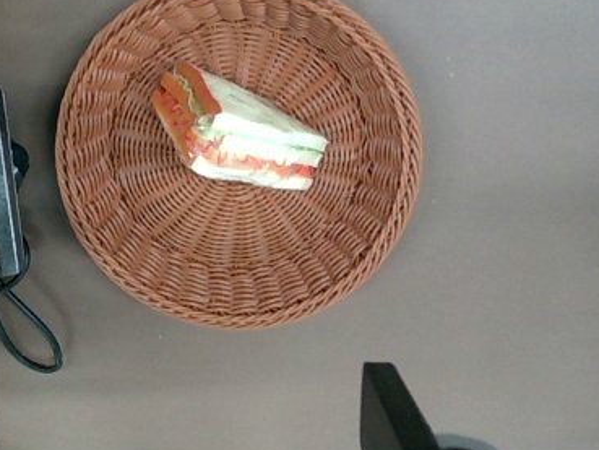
> If the ratio of the length of the round reddish-brown basket at (239, 260) to the length of the sandwich were reported as greater than 1, would that be an error?
no
> Lit by the same flash from equal distance, which of the sandwich or the round reddish-brown basket at (239, 260) would block less of the light?
the sandwich
